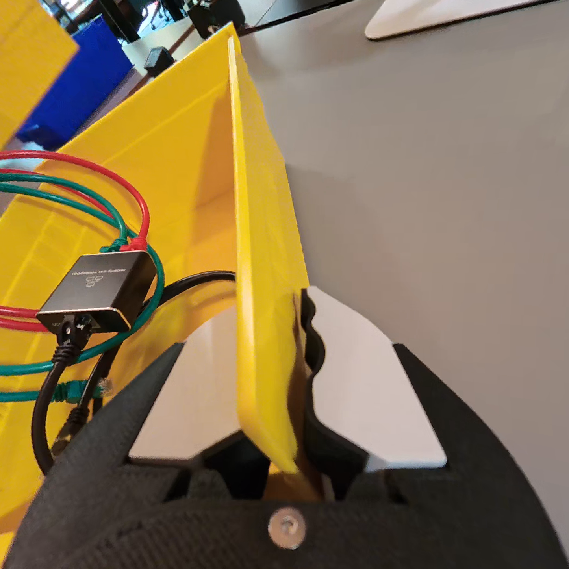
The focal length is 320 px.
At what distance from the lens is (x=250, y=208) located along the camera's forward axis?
0.357 feet

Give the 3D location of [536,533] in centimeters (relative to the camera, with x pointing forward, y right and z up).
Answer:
(5.0, 4.3, -4.3)

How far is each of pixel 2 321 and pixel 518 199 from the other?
0.965ft

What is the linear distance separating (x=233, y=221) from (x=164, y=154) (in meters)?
0.084

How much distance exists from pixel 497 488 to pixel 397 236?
0.533 feet

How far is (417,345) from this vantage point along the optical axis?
0.521 feet

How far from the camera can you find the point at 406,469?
6.0 centimetres

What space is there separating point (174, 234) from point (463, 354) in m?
0.264

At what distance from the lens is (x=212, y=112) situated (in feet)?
0.870

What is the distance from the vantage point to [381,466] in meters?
0.061

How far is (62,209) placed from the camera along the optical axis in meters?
0.286

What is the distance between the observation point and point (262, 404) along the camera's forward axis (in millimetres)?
71

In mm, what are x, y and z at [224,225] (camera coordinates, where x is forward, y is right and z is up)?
(283, -53, 51)

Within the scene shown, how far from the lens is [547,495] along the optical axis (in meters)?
0.107

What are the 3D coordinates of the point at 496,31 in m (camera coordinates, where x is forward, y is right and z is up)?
(0.263, 0.167, 0.197)

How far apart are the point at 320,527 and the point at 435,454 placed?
30mm

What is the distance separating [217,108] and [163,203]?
10.3 cm

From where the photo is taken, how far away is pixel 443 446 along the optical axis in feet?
0.212
